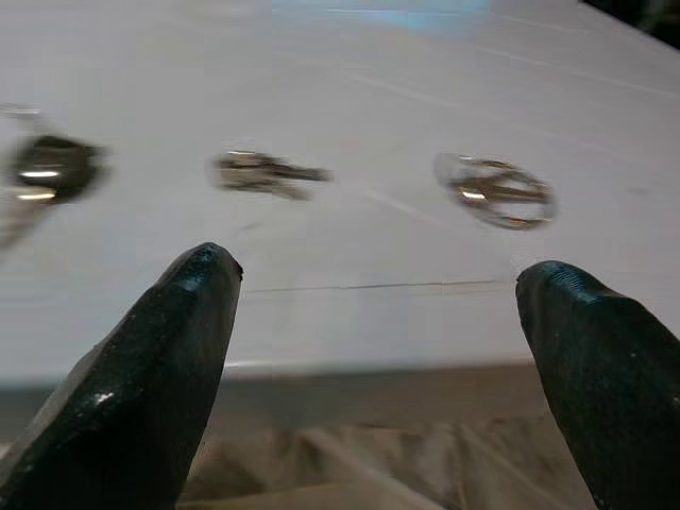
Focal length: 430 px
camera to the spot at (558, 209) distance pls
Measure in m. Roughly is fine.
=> Maybe 0.21 m.
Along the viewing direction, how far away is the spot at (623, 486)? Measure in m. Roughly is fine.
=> That's 0.07 m.
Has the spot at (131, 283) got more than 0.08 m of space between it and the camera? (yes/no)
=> yes
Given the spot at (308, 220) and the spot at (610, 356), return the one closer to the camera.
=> It looks like the spot at (610, 356) is nearer.
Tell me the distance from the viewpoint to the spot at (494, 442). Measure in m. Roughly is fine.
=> About 0.86 m from the camera.
